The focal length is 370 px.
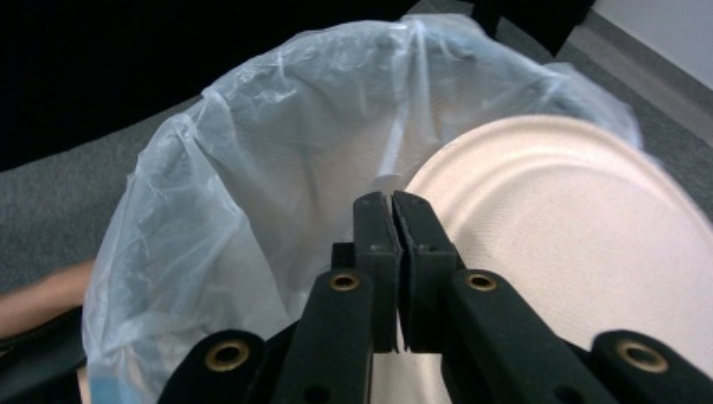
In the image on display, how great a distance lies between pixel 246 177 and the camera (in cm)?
22.5

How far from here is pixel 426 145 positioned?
0.258m

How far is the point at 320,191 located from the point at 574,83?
189 mm

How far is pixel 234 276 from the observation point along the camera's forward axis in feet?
0.627

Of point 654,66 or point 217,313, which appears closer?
point 217,313

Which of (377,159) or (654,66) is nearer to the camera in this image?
(377,159)

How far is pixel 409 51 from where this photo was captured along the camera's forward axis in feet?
0.704

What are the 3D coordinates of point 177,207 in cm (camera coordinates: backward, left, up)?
(-17.4, 8.5, -0.3)

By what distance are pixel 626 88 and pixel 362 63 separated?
1.649m

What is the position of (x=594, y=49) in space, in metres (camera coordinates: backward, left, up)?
(-1.529, -1.006, 0.640)

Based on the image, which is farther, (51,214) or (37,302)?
(51,214)

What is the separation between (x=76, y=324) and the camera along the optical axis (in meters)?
0.376

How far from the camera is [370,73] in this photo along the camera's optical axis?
22.5 centimetres

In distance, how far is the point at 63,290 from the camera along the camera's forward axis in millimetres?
343

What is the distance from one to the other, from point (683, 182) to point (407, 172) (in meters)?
1.391

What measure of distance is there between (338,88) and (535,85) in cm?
11.4

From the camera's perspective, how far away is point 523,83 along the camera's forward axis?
20.4cm
